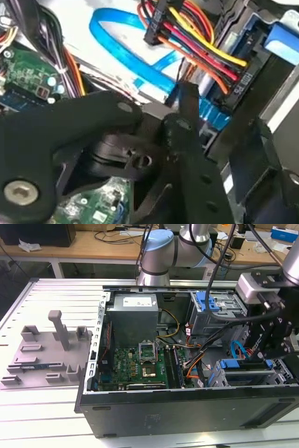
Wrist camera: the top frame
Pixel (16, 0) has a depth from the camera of 7.7 inches.
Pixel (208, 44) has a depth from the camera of 6.1 inches.
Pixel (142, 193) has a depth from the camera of 4.3 inches.
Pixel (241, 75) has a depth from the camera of 5.9 inches.
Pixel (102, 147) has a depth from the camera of 4.0 inches.
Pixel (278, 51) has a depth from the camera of 5.7 inches.
